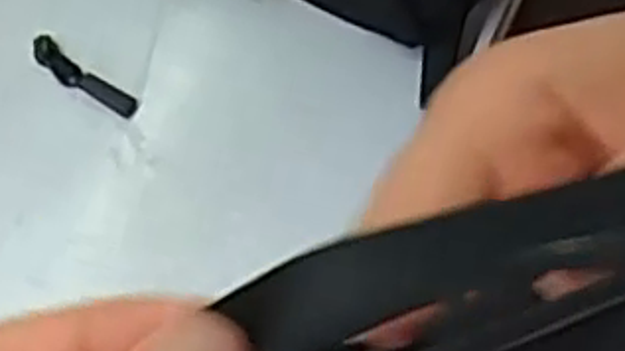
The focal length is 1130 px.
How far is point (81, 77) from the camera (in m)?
0.468
